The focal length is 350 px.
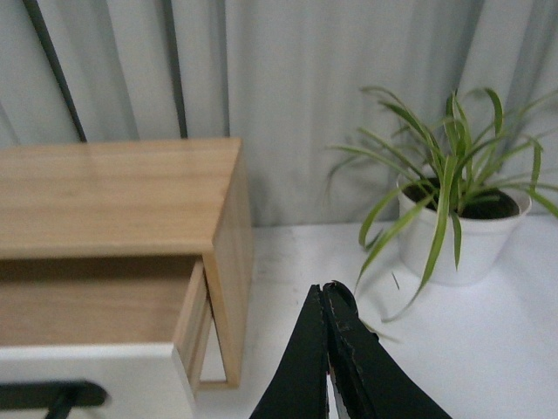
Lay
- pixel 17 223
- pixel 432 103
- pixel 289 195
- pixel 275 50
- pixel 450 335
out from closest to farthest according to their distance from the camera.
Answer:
1. pixel 17 223
2. pixel 450 335
3. pixel 275 50
4. pixel 432 103
5. pixel 289 195

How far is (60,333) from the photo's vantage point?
0.315m

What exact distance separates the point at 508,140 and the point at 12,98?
2.496ft

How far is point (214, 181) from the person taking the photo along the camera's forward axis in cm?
39.0

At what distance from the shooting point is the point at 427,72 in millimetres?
526

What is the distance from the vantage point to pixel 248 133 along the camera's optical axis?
0.569 m

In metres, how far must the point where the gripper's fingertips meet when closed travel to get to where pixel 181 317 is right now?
0.178

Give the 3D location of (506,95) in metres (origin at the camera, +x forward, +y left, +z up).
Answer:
(0.521, -0.345, 0.179)

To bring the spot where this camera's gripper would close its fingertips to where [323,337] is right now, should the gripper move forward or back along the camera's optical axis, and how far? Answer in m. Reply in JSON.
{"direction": "back", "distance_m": 0.024}

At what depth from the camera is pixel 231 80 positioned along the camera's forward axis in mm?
511

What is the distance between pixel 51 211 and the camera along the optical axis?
342 mm

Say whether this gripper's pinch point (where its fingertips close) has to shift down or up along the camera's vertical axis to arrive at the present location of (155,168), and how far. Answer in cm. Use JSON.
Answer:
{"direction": "up", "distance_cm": 7.9}

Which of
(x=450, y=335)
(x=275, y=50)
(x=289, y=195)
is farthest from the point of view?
(x=289, y=195)

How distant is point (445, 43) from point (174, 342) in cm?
53.5

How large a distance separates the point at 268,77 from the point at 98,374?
0.440 meters

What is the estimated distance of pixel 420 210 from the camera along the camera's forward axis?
1.583ft

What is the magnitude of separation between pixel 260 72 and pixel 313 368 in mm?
508

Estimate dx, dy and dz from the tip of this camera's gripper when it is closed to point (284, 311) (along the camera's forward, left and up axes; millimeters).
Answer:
(405, 0, -119)

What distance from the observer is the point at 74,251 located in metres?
0.291

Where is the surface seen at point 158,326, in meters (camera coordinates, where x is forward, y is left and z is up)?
(0.317, 0.111, -0.104)

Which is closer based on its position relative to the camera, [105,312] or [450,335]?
[105,312]

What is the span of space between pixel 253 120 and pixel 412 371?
0.419 metres

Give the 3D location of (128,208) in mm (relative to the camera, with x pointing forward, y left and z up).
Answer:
(342, 149, 5)

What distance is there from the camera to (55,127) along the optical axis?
546 millimetres

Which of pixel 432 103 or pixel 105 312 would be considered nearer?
pixel 105 312

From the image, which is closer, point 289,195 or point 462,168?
point 462,168

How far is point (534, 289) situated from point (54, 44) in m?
0.778
